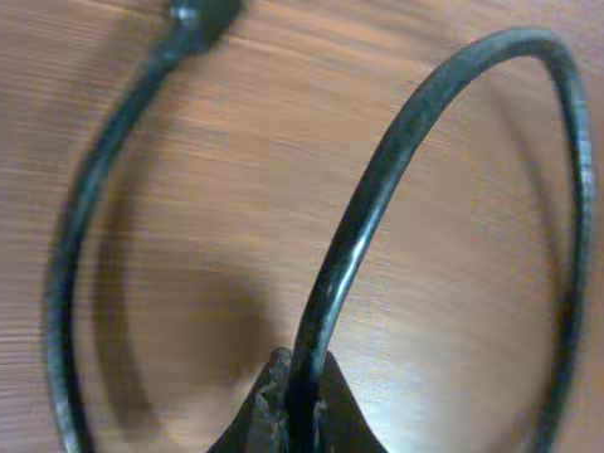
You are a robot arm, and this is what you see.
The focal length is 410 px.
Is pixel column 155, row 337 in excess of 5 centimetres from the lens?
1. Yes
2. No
1
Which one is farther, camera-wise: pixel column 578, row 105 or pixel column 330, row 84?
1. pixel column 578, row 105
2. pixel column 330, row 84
1
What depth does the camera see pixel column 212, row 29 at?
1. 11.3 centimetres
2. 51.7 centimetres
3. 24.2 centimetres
1
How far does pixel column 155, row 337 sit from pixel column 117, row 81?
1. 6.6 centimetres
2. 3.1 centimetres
1
